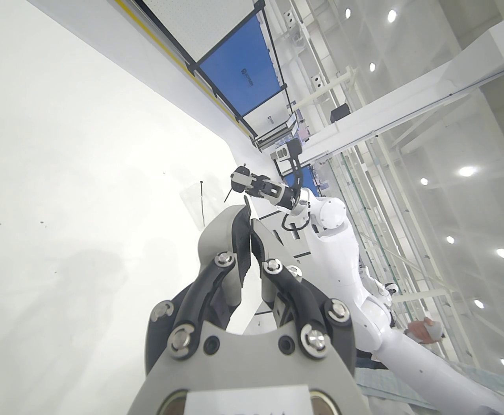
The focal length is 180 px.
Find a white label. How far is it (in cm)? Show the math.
Position in the image: (278, 399)
Opposite edges: (186, 399), (310, 399)
Size in pixels = 310 − 186 = 124 px
Physical size ≈ 3.3 cm
Depth = focal length × physical size / size in pixels = 180 × 3.3 / 124 = 4.8 cm
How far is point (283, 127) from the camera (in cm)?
329.1
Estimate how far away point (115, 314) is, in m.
0.196
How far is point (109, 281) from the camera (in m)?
0.202
